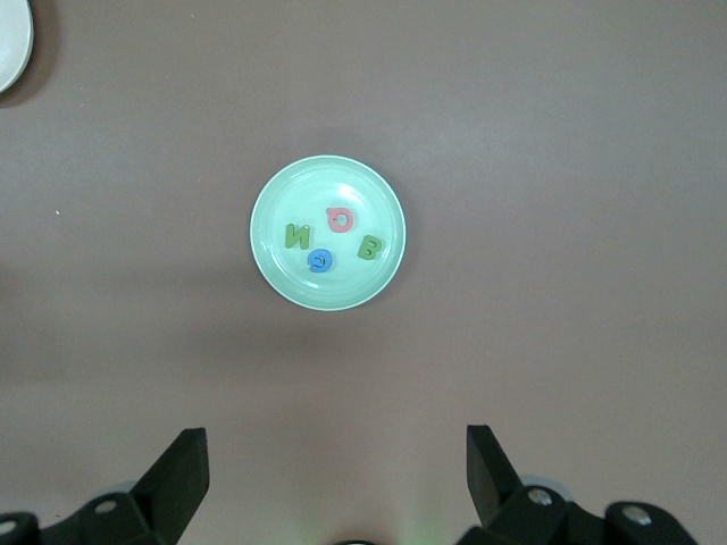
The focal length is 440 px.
<question>Estimate the left/right move needed to align the gripper with the light green plate at 326,224. In cm, please. Roughly is fine. Format: JSON Count right as positive.</question>
<answer>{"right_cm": -4}</answer>
<question>The gripper must shift which way to line up with the green p-like letter at 301,235, left or right? Format: JSON</question>
<answer>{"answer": "left"}</answer>
<question>remaining TCP advance to the light green plate at 326,224 (cm)? Roughly is fine. Format: JSON</question>
<answer>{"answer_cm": 43}</answer>
<question>Moving forward 100 cm along where it's aimed, does the hand stay short of the green p-like letter at 301,235? Format: JSON</question>
<answer>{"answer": false}</answer>
